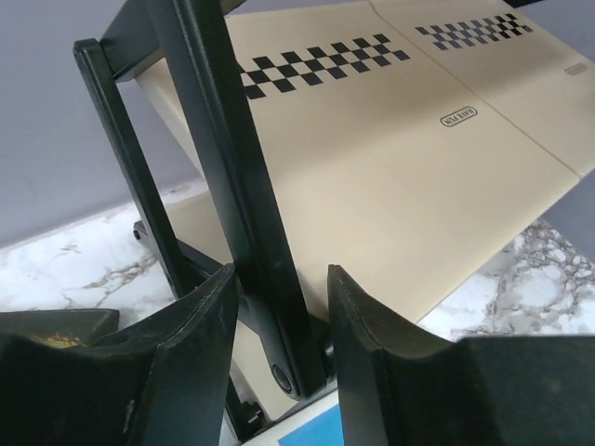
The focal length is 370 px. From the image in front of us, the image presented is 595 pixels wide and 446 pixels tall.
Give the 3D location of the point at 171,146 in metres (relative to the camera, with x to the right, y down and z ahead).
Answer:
(-0.143, -0.090, 0.404)

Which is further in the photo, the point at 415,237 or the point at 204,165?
the point at 415,237

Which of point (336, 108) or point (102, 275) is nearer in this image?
point (336, 108)

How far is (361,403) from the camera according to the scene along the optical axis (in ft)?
0.238

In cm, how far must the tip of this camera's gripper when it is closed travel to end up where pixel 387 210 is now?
7.5

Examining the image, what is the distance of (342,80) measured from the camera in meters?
0.252

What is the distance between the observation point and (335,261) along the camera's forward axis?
0.552ft

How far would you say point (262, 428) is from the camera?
0.997 feet

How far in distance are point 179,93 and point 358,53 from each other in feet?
0.660

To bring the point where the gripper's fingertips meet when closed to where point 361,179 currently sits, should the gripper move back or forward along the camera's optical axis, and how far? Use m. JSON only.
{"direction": "forward", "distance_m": 0.053}

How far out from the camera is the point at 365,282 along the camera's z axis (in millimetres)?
166

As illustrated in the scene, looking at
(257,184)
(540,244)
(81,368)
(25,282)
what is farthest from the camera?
(540,244)

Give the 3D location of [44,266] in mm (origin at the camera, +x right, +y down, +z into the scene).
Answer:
(-253, 38, 356)

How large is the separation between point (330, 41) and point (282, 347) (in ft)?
0.776

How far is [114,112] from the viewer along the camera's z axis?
20.8 cm

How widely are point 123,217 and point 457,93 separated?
14.04 inches

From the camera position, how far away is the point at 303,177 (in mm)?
192

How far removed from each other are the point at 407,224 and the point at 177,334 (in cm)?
14.3

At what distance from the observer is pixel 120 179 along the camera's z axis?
393mm

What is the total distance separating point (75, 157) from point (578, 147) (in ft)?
1.425

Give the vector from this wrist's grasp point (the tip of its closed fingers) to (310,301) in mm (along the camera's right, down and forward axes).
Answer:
(11, 13, 5)

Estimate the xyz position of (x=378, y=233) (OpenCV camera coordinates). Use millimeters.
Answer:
(40, 3, 184)

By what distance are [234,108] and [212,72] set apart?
0.038 ft

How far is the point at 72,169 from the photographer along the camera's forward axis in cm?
34.7

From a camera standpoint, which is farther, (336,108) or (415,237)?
(336,108)

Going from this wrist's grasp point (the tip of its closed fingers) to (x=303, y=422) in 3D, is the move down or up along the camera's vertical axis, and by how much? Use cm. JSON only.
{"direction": "down", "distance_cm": 14.9}

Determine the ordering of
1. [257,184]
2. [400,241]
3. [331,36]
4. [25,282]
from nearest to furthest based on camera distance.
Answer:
[257,184] → [400,241] → [331,36] → [25,282]
